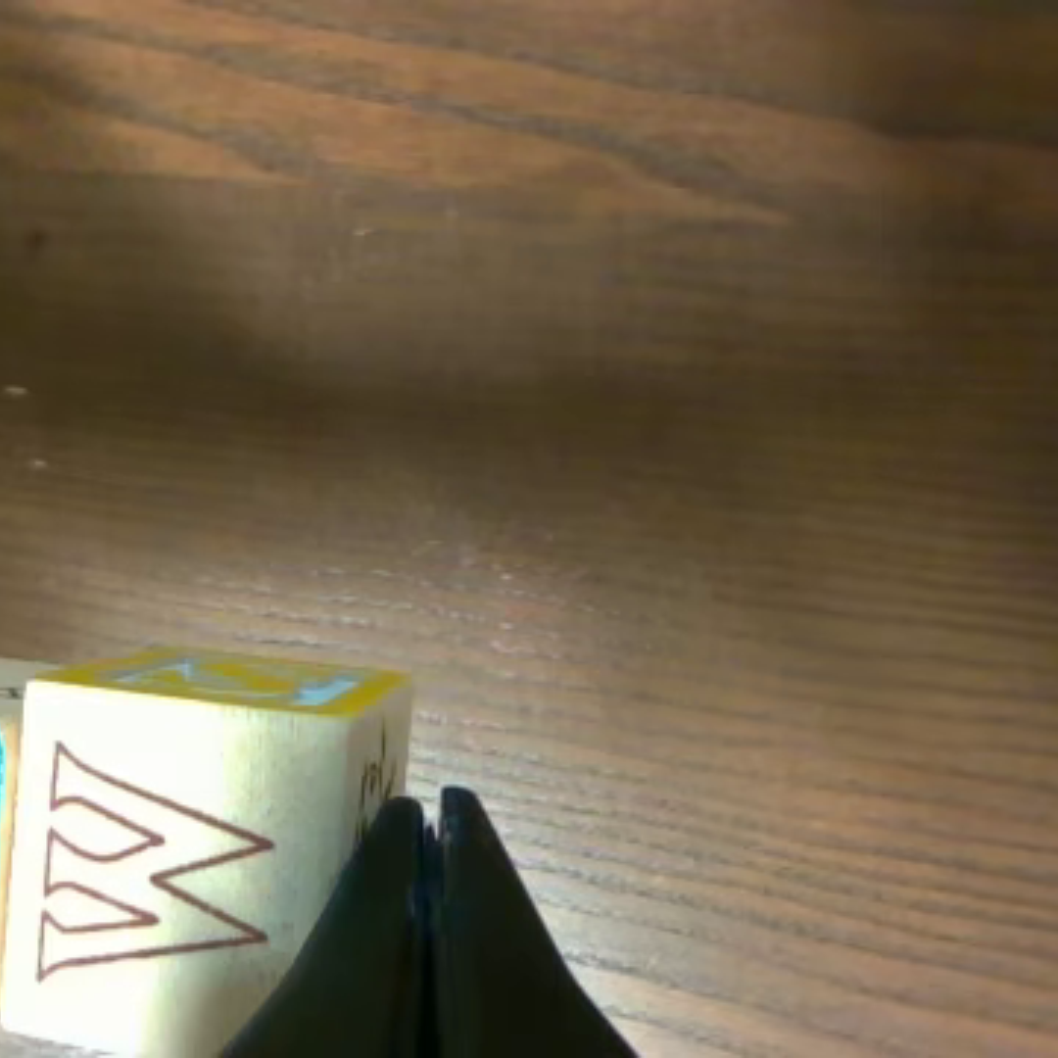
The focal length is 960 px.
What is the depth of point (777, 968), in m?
0.181
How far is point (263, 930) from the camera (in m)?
0.080
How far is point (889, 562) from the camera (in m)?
0.182
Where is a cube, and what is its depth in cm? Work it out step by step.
Pixel: (213, 762)
Edges: (15, 838), (340, 868)
Apparent size = √((340 - 15)² + (868 - 838)²) = 326 px
Real size ≈ 2.9 cm
Distance from the camera = focal length × real size / apparent size = 960 × 2.9 / 326 = 8.5 cm
